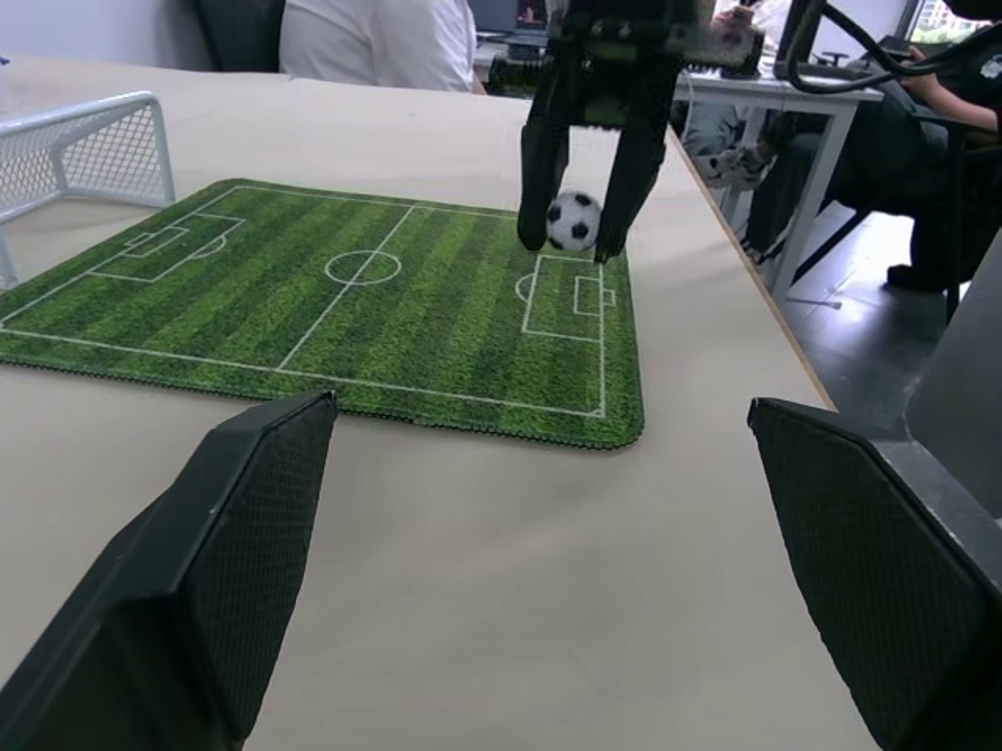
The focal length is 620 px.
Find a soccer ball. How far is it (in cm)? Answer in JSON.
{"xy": [575, 212], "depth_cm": 25.2}
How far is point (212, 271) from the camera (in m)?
0.270
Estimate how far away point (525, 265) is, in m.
0.297
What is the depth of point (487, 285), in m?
0.276
